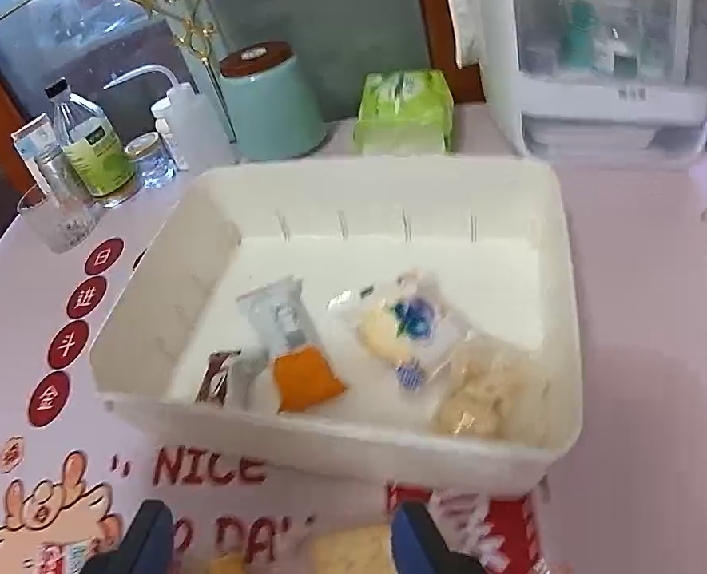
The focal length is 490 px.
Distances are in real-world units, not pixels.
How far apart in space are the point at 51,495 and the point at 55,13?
1.975ft

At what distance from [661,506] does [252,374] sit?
0.309m

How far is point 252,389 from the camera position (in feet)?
1.166

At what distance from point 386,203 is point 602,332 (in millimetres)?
206

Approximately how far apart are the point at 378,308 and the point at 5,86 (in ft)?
2.133

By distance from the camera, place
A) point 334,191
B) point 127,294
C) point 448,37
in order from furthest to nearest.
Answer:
1. point 448,37
2. point 334,191
3. point 127,294

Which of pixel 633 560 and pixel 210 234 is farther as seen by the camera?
pixel 210 234

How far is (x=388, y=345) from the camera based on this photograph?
1.086ft

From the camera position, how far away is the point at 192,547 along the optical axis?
0.277 m

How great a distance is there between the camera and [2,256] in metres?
0.614

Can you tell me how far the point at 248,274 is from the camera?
44.9 cm

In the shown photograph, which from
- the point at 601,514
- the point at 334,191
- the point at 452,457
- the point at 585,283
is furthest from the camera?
the point at 334,191

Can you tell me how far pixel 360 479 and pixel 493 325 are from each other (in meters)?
0.153

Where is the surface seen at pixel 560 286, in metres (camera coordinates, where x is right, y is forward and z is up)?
(0.134, 0.297, 0.005)

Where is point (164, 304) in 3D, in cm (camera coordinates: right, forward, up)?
(-15.3, 37.7, -1.1)

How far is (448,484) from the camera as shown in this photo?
266mm

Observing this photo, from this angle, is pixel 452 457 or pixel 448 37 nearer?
pixel 452 457

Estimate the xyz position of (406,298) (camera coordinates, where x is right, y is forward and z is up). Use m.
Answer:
(0.037, 0.342, -0.008)

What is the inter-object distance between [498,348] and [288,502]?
17.2cm

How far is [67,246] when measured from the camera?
1.864 ft

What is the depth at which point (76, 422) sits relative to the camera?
1.205 feet

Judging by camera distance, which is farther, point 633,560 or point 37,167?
point 37,167

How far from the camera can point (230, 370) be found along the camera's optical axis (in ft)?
1.120
